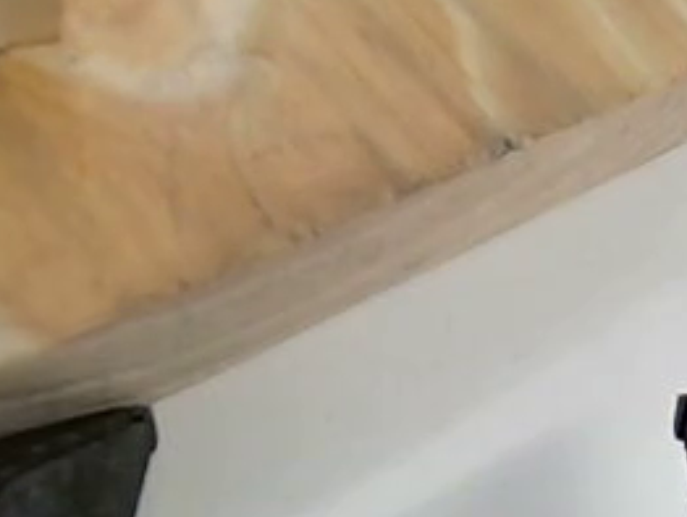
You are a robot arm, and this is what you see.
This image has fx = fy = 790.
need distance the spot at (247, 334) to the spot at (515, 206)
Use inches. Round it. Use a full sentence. The direct distance between the spot at (247, 334) and the spot at (515, 206) works out to 2 inches.
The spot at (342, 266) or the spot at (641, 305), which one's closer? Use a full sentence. Of the two, the spot at (641, 305) and the spot at (342, 266), the one nearest the camera is the spot at (342, 266).
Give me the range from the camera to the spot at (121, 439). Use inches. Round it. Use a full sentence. Seen from the camera, the spot at (121, 439) lies at a depth of 4 inches.
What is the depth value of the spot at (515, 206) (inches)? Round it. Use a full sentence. The spot at (515, 206) has a depth from the camera of 5 inches.
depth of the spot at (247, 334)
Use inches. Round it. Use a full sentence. The spot at (247, 334) has a depth from the camera of 4 inches.
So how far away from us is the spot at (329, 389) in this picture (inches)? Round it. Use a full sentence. From the lens, the spot at (329, 389) is about 5 inches away.
